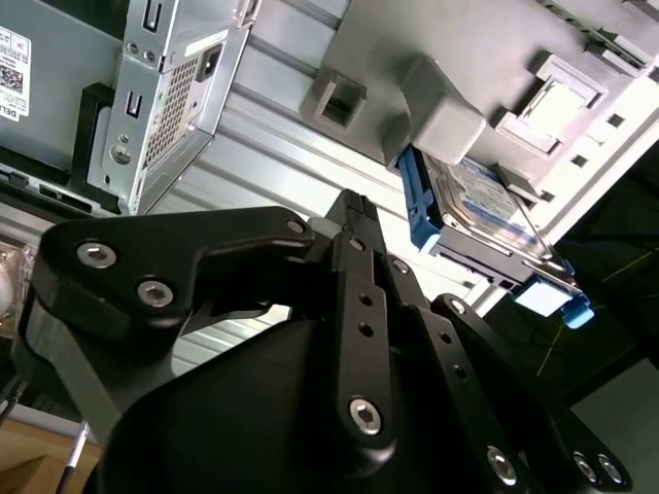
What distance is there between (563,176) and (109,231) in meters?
0.386

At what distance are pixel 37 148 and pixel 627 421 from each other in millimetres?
2012

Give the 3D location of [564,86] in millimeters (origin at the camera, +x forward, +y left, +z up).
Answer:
(303, -178, 119)

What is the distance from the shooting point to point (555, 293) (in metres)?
0.236

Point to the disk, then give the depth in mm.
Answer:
[475,201], 264 mm

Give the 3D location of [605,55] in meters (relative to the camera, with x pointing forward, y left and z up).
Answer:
(0.279, -0.192, 0.132)

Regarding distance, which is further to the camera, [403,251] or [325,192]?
[403,251]

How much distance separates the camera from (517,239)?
248 mm

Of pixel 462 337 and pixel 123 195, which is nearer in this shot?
pixel 462 337

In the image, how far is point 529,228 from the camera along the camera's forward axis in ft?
0.904

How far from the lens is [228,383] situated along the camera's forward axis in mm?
68

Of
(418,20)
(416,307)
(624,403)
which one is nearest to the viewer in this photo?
(416,307)

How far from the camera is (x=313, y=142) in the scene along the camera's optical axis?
1.181 ft

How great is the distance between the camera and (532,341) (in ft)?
5.187

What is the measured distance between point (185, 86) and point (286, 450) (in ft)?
0.841

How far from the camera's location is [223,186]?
38.9cm

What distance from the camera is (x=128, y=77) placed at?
16.9 cm

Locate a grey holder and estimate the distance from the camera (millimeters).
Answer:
(442, 111), 196 millimeters

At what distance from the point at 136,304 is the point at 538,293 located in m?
0.230
